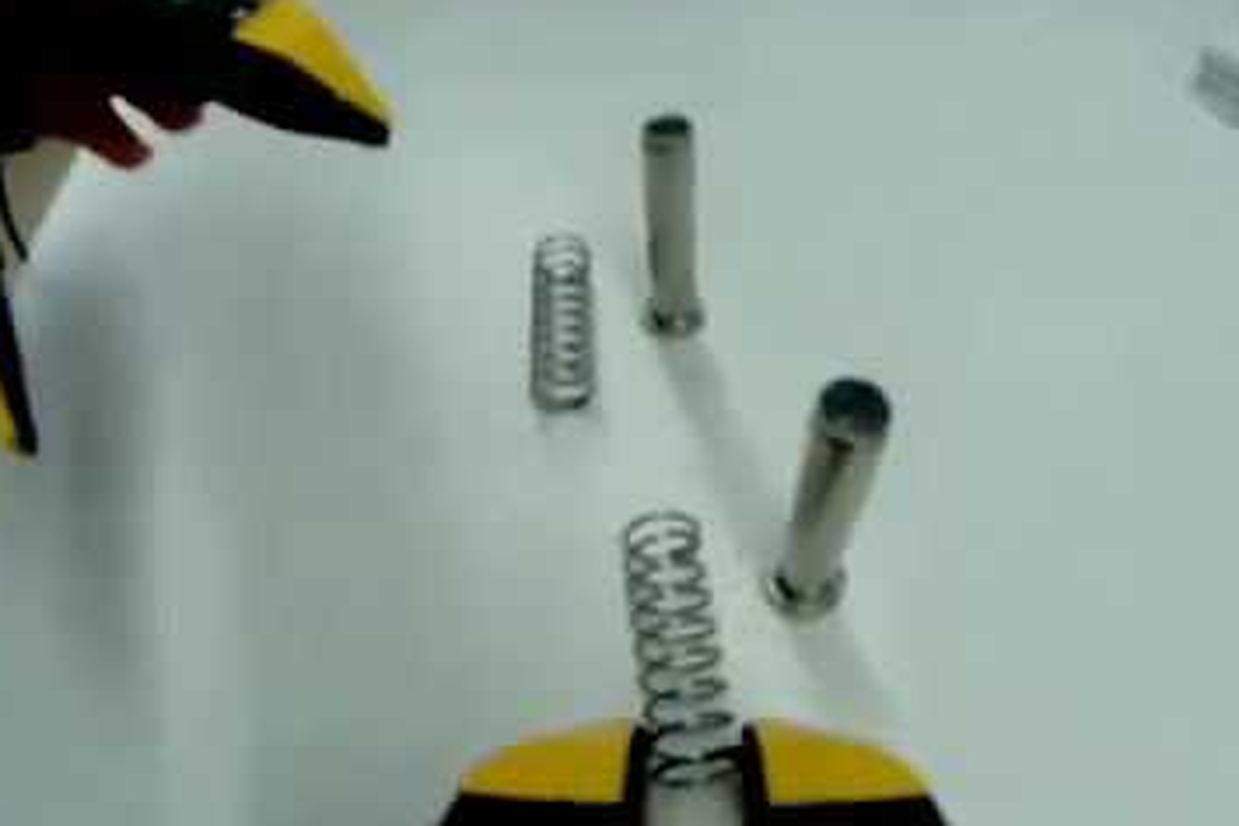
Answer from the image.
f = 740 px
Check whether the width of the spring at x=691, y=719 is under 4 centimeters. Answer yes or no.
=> yes
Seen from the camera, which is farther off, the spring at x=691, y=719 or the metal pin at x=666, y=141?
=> The metal pin, by depth.
